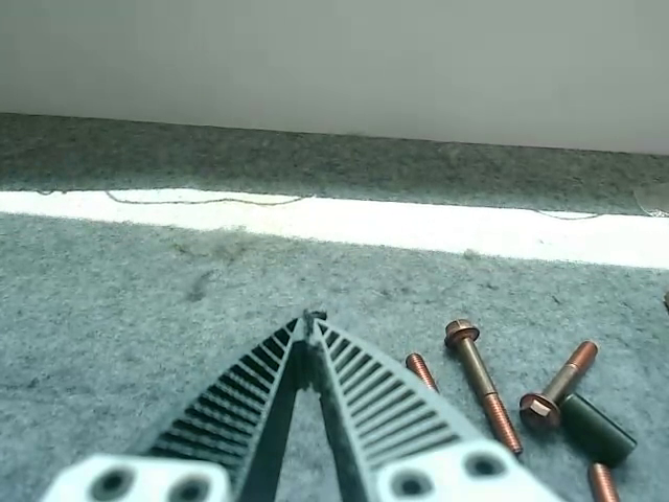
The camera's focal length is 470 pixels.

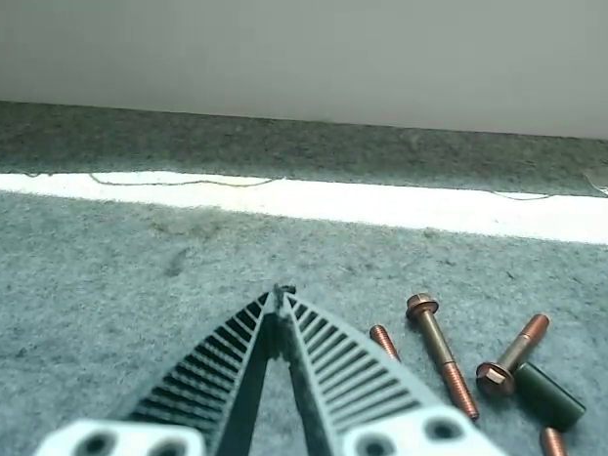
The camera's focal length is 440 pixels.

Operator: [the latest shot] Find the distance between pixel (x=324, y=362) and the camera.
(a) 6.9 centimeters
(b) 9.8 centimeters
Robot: b
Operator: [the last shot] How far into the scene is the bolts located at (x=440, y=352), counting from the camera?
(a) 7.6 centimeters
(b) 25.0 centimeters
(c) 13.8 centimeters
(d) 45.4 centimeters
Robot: b
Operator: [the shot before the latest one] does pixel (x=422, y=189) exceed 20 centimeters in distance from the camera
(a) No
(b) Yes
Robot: b
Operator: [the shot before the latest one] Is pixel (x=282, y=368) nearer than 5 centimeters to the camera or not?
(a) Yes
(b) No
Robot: b
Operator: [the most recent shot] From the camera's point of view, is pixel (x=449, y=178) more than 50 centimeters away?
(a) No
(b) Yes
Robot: a
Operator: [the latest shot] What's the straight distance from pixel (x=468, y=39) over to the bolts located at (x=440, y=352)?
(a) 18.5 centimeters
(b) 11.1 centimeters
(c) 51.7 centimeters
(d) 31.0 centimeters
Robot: d
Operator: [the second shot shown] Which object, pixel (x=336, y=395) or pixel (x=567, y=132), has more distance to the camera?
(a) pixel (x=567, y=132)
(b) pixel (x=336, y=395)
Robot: a
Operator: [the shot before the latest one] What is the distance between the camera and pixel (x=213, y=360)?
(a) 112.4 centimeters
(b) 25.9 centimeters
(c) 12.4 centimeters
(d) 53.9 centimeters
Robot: b
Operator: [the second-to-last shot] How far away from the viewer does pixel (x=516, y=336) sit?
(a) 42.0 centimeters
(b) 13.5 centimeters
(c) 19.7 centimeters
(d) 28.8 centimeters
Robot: d
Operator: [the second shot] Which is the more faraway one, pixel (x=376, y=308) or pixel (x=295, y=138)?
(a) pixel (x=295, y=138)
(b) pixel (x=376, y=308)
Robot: a
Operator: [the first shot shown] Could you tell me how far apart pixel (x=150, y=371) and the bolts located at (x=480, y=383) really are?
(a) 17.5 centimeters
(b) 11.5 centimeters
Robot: a
